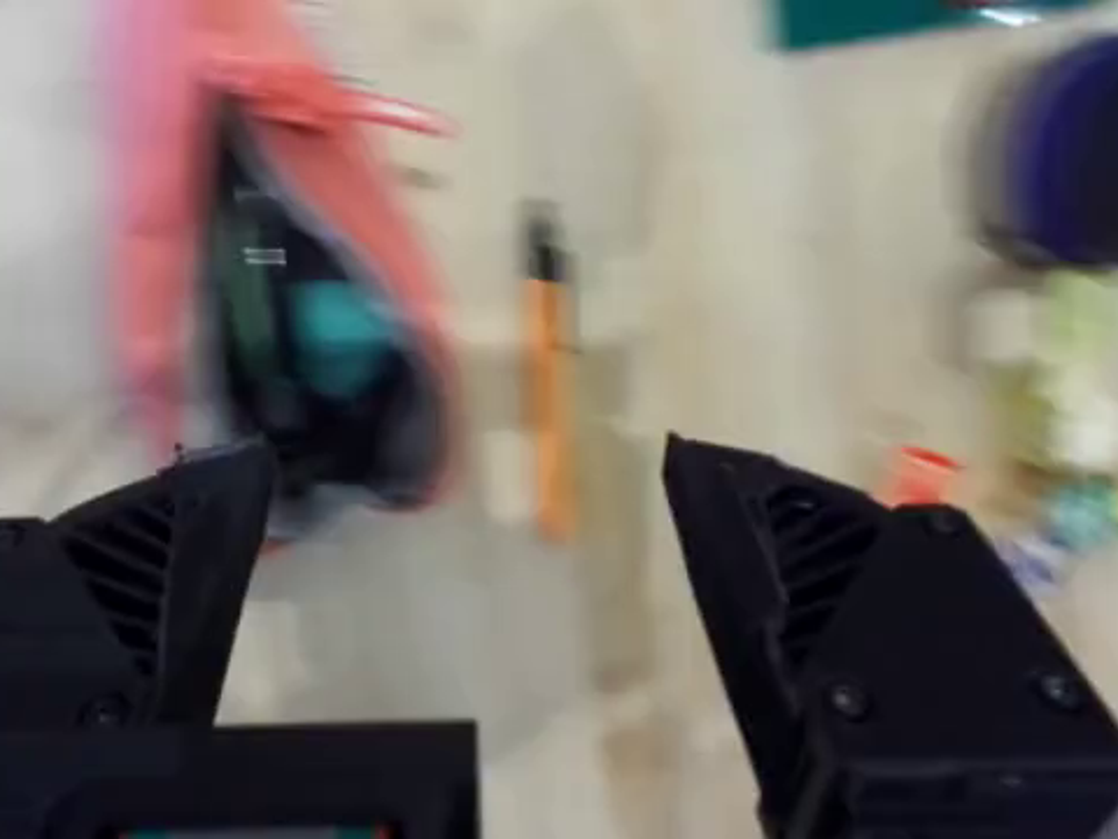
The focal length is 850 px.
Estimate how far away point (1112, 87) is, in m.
0.316
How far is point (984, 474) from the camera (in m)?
0.402
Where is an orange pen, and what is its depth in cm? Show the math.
Pixel: (550, 341)
Opposite edges: (544, 210), (554, 539)
Apparent size = √((554 - 544)² + (539 - 210)²) = 329 px
Real size ≈ 14.0 cm
Distance from the camera = focal length × real size / apparent size = 850 × 14.0 / 329 = 36.2 cm
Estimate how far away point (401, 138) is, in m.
0.341
